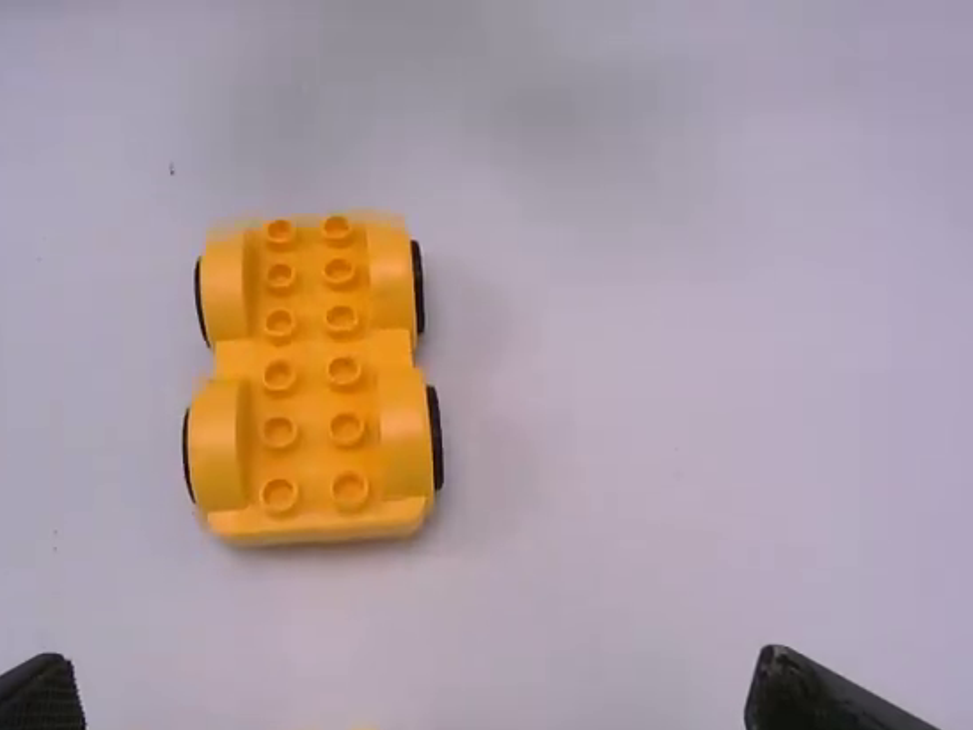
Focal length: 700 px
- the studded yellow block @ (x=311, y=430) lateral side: left
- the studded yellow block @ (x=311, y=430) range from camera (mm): 170
